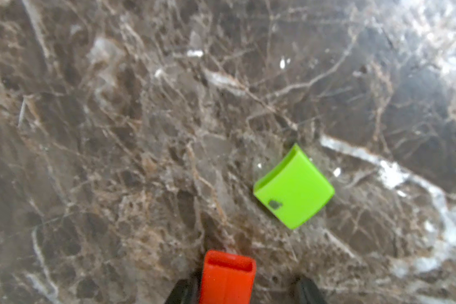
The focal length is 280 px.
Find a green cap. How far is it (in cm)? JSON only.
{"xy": [293, 190], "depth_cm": 8.1}
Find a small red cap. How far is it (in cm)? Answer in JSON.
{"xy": [229, 271], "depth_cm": 9.1}
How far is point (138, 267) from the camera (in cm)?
10.0
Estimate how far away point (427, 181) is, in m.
0.086
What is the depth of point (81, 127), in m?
0.091
